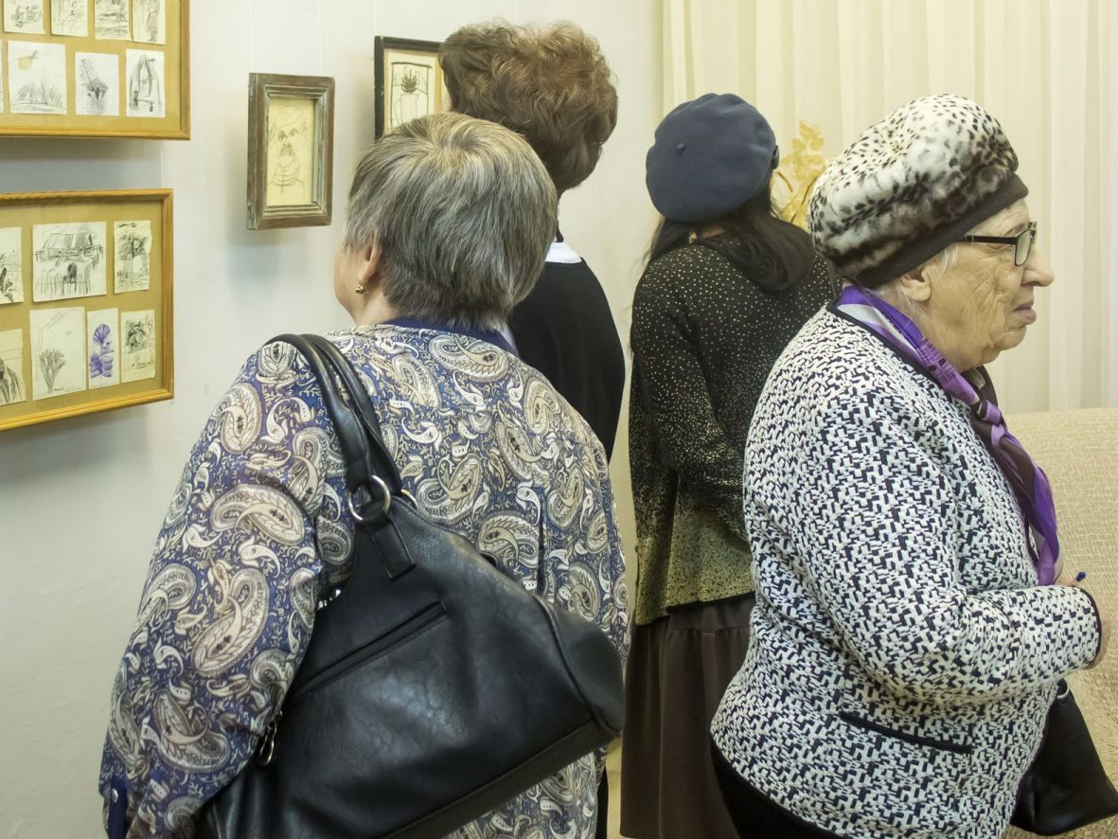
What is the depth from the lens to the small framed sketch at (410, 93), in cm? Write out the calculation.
Edge pixels: (377, 36), (377, 138)
Real span across the view ~ 21.5 cm
Span in the image = 138 - 36 = 102 px
Focal length ~ 1290 px
Distance from the camera = focal length * real span / span in the image = 1290 * 21.5 / 102 = 271.9 cm
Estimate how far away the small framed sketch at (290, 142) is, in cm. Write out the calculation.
Edge pixels: (292, 74), (288, 227)
Real span across the view ~ 29.2 cm
Span in the image = sqrt((292 - 288)**2 + (227 - 74)**2) = 153 px
Distance from the camera = focal length * real span / span in the image = 1290 * 29.2 / 153 = 246.2 cm
